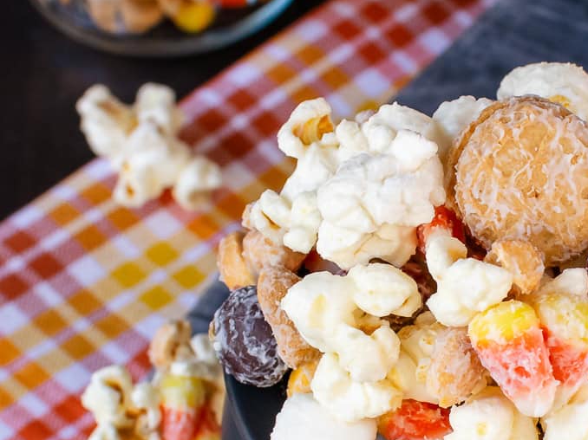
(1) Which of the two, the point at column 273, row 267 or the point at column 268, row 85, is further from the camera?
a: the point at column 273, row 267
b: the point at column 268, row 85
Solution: b: the point at column 268, row 85
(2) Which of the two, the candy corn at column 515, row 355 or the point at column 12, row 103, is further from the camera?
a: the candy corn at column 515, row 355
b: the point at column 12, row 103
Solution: b: the point at column 12, row 103
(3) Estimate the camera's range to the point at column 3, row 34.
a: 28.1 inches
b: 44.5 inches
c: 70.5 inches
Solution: a: 28.1 inches
